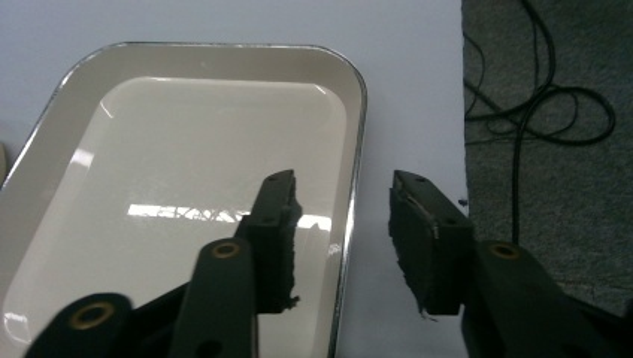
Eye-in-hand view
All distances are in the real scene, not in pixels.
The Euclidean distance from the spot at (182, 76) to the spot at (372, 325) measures 15 centimeters.
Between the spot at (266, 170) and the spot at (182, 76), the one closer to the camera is the spot at (266, 170).
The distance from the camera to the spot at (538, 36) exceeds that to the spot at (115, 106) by 76 centimeters.
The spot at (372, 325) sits 12 centimeters from the camera.
